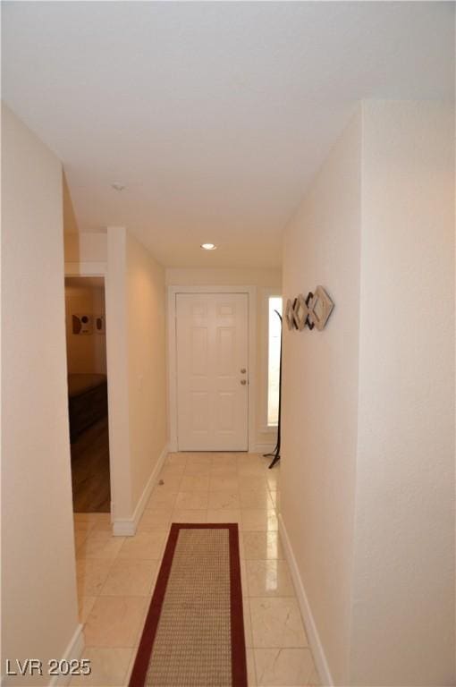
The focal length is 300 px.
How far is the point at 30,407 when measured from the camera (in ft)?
3.72

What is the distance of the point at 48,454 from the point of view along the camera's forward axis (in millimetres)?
1246

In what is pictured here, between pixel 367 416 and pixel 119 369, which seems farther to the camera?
pixel 119 369

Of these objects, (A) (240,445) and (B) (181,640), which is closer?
(B) (181,640)

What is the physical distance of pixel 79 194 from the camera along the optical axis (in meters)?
1.72

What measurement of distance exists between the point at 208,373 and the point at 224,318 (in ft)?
2.39

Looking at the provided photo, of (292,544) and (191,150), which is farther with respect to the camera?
(292,544)

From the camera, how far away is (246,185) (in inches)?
62.7

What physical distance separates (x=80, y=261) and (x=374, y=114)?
2.10m

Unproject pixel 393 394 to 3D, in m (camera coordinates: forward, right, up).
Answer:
(1.02, 0.56, -0.17)

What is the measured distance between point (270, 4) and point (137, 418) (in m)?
2.51

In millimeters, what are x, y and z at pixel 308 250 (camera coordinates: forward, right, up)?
(1637, 435, 502)

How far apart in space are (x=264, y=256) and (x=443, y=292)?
230 centimetres

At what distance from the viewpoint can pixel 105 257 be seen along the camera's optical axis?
7.64 feet

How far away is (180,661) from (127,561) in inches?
31.7

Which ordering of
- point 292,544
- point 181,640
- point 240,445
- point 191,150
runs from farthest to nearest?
point 240,445
point 292,544
point 181,640
point 191,150

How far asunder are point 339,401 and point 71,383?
445cm

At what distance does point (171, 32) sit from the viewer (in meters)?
0.77

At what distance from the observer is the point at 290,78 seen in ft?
2.98

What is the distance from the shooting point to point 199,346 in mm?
3887

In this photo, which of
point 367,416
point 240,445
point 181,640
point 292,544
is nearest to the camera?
point 367,416

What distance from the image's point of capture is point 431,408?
103 centimetres

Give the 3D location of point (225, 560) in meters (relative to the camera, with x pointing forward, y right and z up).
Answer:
(2.10, -0.02, -1.50)
